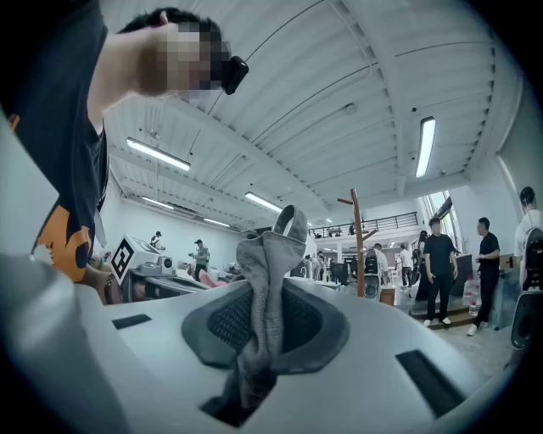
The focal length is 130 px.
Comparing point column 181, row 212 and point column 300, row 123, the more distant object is point column 181, row 212.
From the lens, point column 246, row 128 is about one hundred fifty-six centimetres away.
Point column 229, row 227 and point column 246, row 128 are four hundred four centimetres apart.
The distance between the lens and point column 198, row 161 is two hundred twenty-three centimetres.
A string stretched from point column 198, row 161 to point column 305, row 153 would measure two hundred one centimetres.
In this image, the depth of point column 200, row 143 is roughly one hundred eighty centimetres.
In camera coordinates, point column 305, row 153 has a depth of one hundred ninety-three centimetres.
